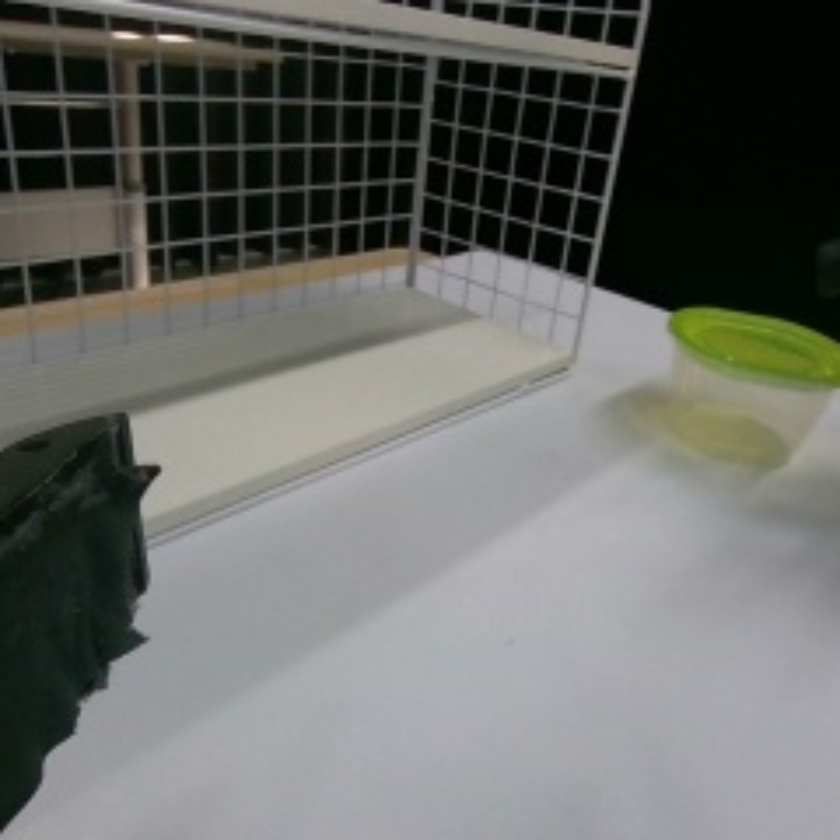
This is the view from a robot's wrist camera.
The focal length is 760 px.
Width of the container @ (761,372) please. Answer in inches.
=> 3.1 in.
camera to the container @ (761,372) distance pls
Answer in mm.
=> 379 mm.
